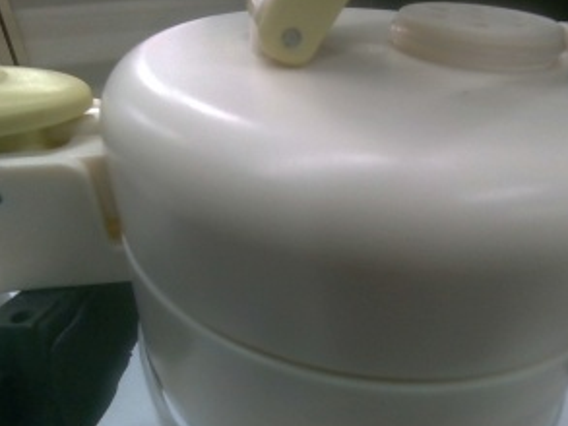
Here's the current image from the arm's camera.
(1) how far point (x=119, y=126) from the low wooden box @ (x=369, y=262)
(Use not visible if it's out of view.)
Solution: not visible
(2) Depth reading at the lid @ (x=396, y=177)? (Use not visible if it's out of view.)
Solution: 3.5 centimetres
